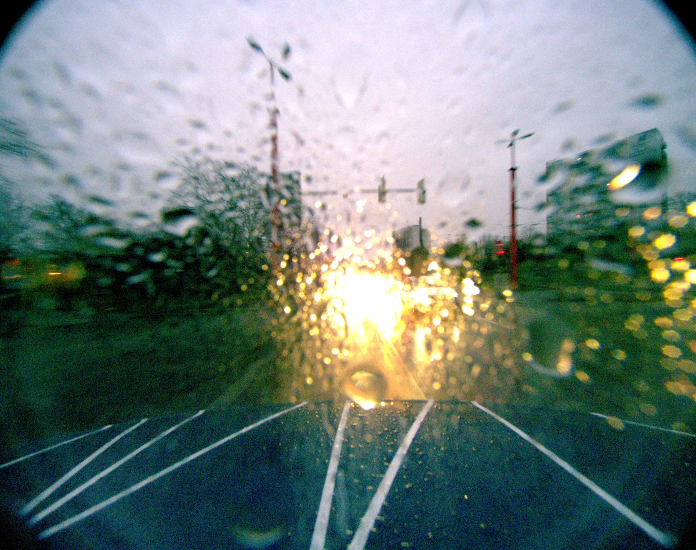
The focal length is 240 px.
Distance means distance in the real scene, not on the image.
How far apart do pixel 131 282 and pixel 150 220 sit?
507 centimetres

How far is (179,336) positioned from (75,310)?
11.7 metres

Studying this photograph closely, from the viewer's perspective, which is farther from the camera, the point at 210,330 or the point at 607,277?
the point at 607,277

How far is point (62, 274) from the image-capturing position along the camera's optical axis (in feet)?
60.5

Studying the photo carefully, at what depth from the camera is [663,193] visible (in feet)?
236

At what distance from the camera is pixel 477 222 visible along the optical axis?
1577 centimetres

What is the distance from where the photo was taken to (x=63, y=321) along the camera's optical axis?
10.8 metres

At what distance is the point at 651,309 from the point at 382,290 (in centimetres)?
1518

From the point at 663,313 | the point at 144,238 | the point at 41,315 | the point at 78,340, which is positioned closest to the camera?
the point at 78,340

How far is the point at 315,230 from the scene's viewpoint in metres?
30.2

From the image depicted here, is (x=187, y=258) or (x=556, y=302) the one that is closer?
(x=556, y=302)

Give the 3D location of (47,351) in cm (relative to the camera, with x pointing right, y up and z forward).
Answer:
(-768, -187, 623)

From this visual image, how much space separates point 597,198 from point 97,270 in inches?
4647

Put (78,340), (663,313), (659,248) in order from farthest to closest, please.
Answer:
(659,248), (663,313), (78,340)

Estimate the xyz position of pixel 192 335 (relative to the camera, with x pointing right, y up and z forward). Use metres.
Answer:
(-4.80, -1.77, 7.47)

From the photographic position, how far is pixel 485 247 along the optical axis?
15.7m

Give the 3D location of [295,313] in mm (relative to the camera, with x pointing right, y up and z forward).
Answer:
(-2588, -1717, 11822)

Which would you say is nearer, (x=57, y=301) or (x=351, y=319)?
(x=351, y=319)

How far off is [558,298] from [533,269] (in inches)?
2030

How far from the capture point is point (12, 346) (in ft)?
23.0

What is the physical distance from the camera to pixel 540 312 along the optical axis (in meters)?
9.72

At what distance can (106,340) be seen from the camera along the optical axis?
7255 mm

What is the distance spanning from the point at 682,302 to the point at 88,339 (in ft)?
77.2
